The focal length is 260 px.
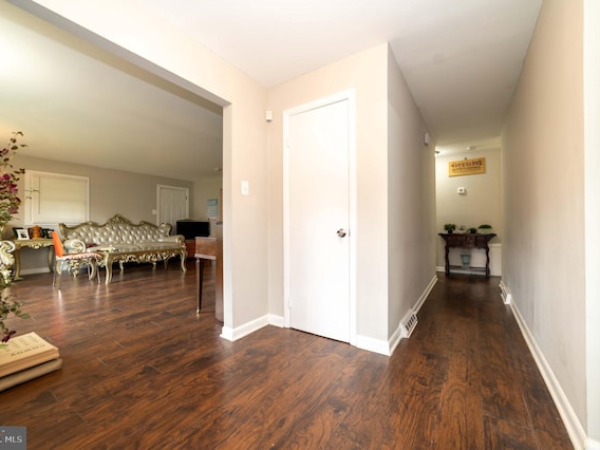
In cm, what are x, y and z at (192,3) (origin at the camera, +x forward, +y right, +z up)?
(160, -68, 140)

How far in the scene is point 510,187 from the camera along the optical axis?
3179mm

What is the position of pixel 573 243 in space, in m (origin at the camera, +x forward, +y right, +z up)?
(1.30, 1.33, -0.09)

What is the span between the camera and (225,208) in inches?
88.8

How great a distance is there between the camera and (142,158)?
5424 mm

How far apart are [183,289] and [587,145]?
4326mm

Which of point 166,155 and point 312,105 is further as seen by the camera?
point 166,155

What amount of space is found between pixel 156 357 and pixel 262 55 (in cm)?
252

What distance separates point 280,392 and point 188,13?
2.47 meters

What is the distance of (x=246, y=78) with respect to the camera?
2.39 m

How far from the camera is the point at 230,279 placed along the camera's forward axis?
2.21 m

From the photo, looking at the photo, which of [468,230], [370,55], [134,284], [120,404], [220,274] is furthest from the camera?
[468,230]

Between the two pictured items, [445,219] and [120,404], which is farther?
[445,219]

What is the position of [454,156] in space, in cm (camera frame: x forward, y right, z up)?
(544, 319, 141)

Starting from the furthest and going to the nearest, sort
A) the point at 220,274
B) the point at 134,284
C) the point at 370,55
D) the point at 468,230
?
the point at 468,230, the point at 134,284, the point at 220,274, the point at 370,55

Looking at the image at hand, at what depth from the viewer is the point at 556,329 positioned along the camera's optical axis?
5.12 ft

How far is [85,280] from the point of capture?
4.57m

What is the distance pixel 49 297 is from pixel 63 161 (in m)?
3.59

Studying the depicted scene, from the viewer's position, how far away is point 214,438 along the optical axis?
1.16m

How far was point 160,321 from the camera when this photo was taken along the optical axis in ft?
8.42

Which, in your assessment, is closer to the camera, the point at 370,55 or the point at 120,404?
the point at 120,404

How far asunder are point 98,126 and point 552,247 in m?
5.09

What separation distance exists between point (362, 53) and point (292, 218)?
1.49m
